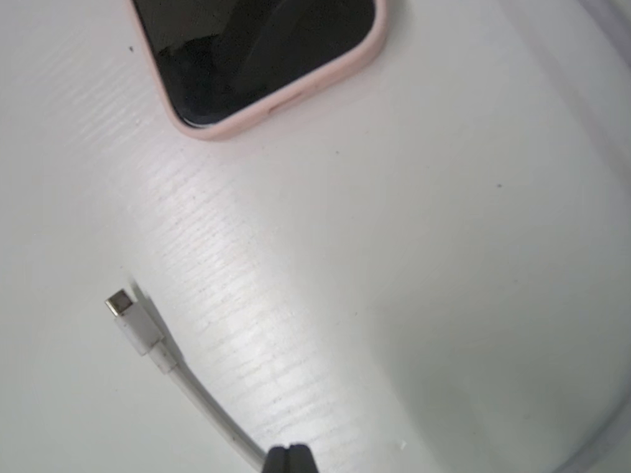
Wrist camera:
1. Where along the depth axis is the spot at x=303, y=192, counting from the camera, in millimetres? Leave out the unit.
141
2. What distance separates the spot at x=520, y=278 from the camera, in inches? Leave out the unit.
5.2
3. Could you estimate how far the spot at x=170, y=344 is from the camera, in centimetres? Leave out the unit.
15.4
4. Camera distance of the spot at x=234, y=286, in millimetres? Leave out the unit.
148
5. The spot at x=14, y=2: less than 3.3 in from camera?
Nope
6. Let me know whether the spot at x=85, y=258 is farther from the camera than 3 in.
Yep
